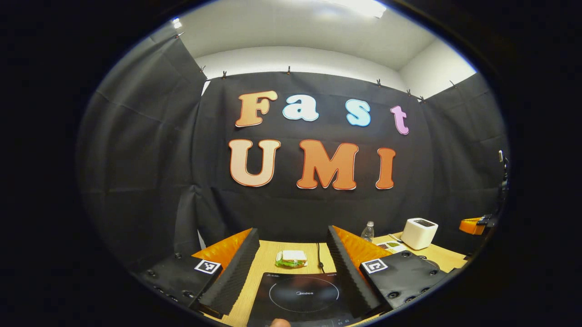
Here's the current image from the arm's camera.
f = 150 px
Operator: depth of the point at (283,116)
Robot: 849 mm
Operator: Report the point-to-point distance between the point at (295,144) and the point at (217,146).
Robot: 501 mm
Operator: camera to the point at (312,235) distance pls
Robot: 778 mm
